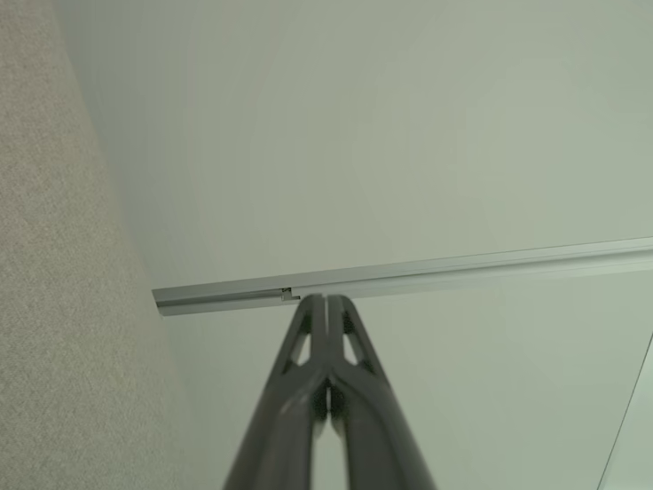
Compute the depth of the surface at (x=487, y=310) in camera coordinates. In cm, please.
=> About 83.0 cm.
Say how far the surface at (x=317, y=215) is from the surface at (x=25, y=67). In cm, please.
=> approx 50.0 cm
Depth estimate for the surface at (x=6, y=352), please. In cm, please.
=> Estimated at 21.6 cm.
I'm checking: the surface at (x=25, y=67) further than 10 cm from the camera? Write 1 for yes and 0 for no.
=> 1
